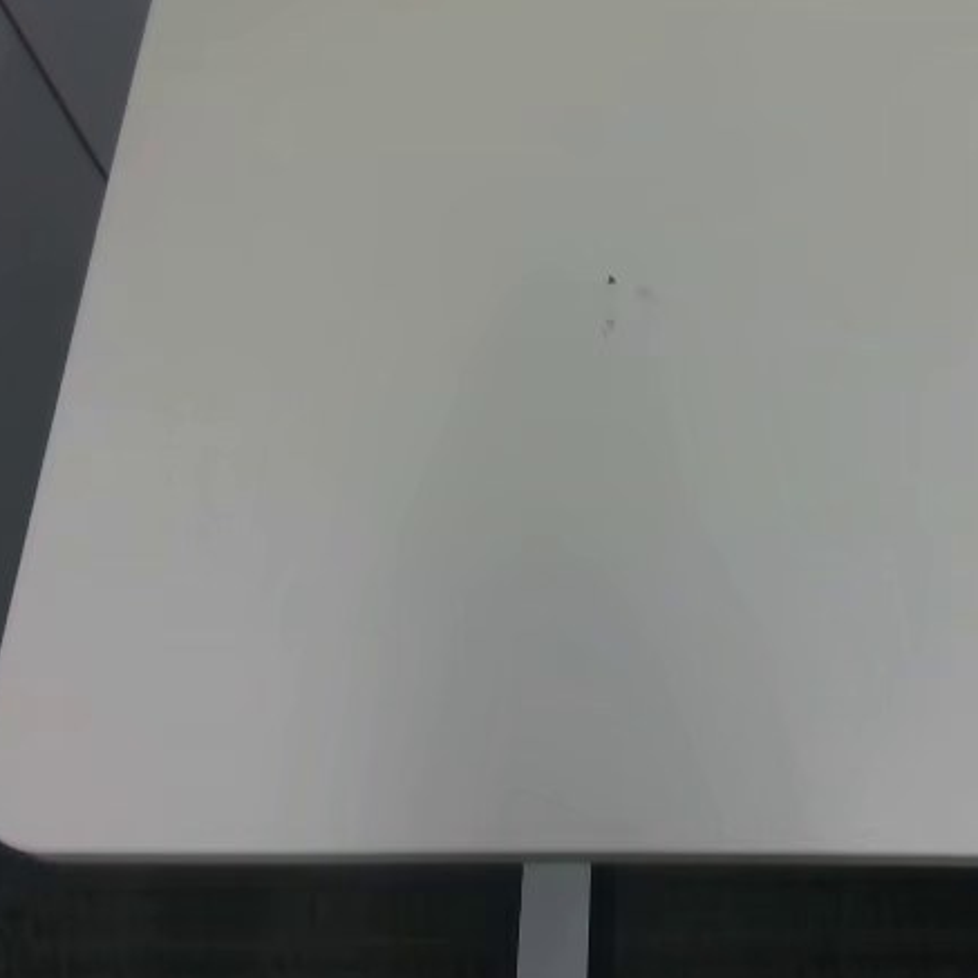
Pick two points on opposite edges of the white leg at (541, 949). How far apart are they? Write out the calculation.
Physical size ~ 6.3 cm
Edge pixels: (517, 948), (586, 951)
Size in pixels = sqrt((586 - 517)**2 + (951 - 948)**2) = 69 px
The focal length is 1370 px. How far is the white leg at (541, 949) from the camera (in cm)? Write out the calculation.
Depth = focal length * physical size / size in pixels = 1370 * 6.3 / 69 = 125.1 cm
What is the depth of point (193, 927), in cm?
128.3
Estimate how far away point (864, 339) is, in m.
0.546
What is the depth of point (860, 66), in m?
0.607
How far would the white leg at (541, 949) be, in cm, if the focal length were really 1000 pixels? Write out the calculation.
Depth = focal length * physical size / size in pixels = 1000 * 6.3 / 69 = 91.3 cm
